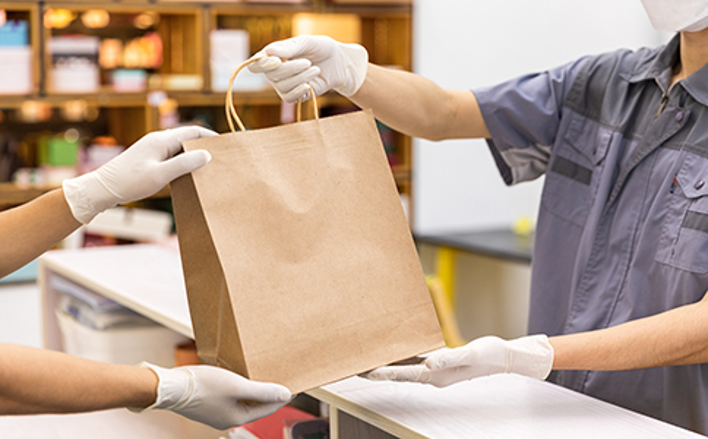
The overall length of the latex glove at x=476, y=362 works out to 0.2 m.
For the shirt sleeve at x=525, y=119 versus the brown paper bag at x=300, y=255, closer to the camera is the brown paper bag.
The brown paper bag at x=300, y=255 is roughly 0.3 m across.
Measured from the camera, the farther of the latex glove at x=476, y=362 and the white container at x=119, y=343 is the white container.
